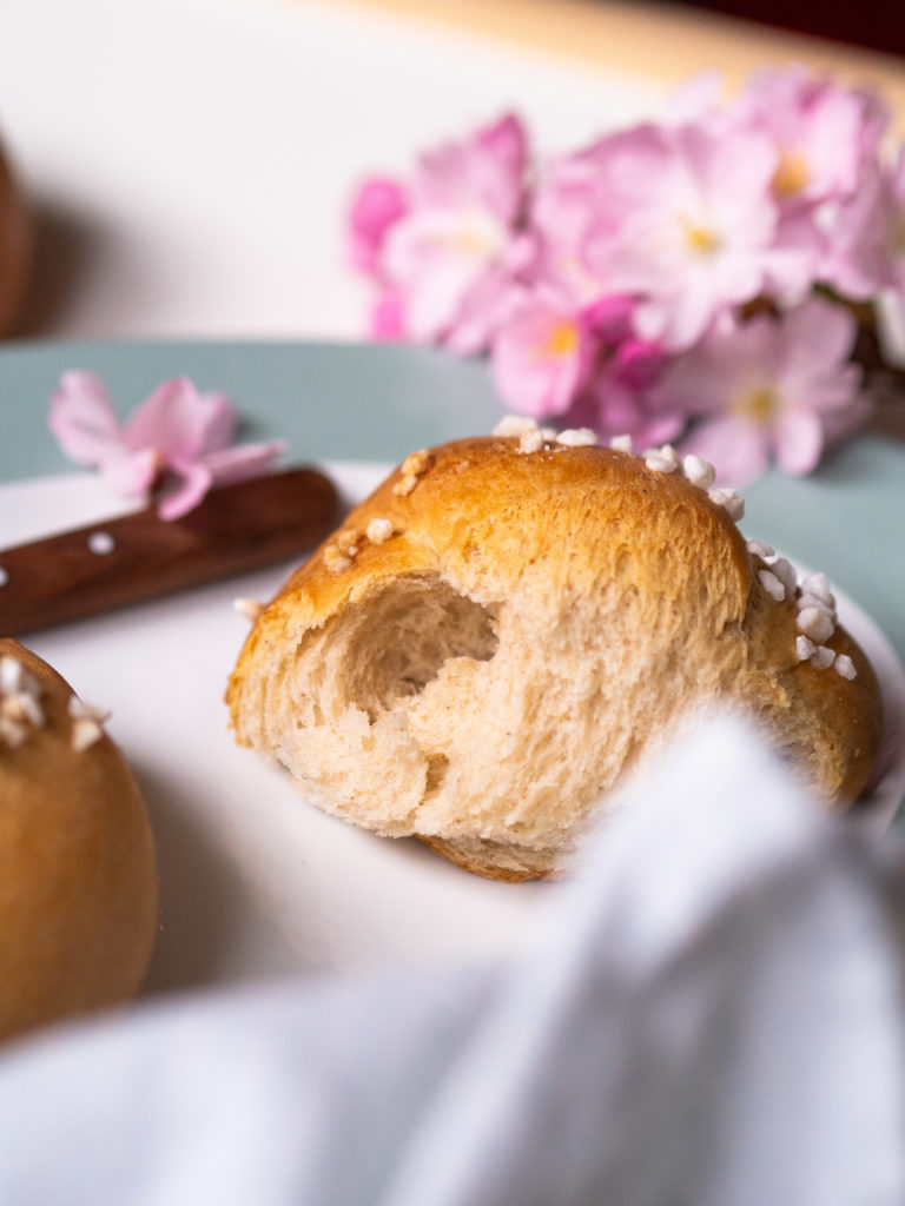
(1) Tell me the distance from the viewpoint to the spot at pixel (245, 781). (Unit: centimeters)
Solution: about 26.5 cm
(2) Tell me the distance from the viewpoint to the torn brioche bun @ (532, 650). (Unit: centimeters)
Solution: about 24.7 cm
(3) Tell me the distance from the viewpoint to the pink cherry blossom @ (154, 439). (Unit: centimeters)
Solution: about 30.2 cm
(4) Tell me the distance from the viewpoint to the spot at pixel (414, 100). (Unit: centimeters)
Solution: about 44.4 cm
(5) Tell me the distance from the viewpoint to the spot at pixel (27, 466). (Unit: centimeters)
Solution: about 30.0 cm
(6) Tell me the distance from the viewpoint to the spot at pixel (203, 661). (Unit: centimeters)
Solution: about 28.0 cm
